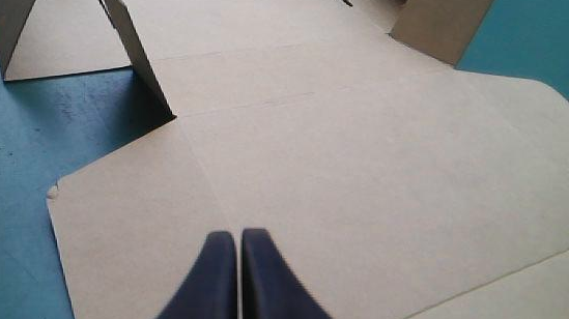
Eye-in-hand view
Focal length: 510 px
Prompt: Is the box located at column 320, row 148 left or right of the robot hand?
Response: Right

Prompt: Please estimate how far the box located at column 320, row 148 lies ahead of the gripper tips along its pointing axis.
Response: 27.3cm

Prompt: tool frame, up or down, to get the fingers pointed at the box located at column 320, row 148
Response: Down

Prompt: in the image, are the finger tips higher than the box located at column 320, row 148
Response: No

